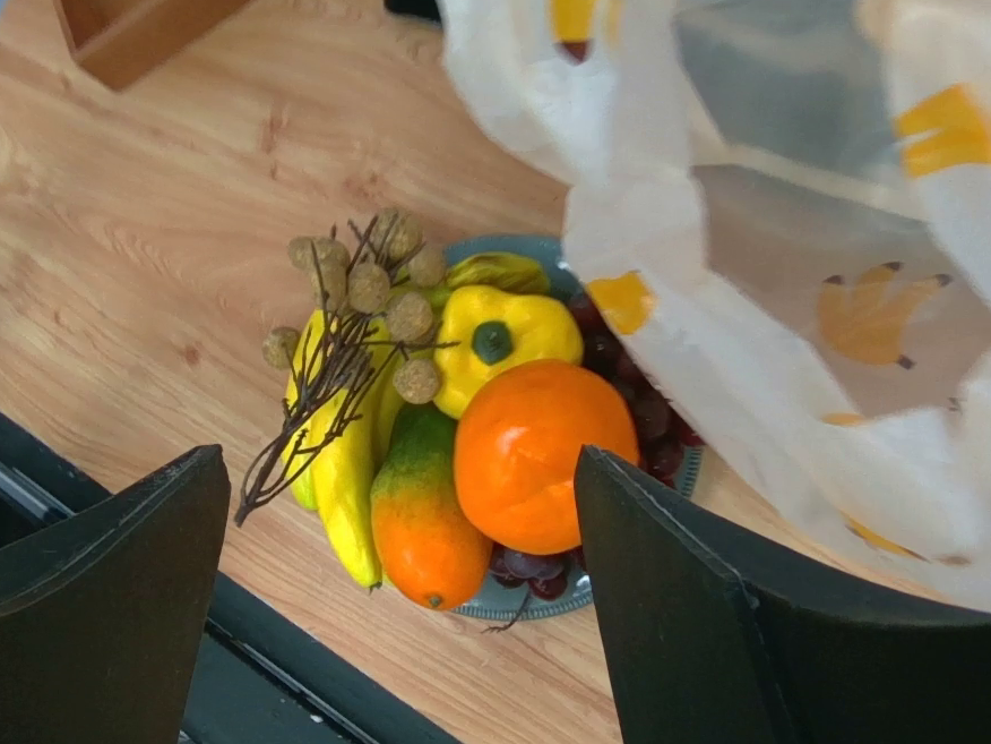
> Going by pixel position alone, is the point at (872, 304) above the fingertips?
Yes
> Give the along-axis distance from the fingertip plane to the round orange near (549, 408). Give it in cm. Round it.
10 cm
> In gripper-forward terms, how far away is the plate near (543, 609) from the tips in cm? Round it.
7 cm
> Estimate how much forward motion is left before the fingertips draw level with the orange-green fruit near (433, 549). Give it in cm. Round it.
7 cm
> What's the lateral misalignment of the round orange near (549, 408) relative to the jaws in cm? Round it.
Right 6 cm
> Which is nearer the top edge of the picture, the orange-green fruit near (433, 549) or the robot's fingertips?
The robot's fingertips
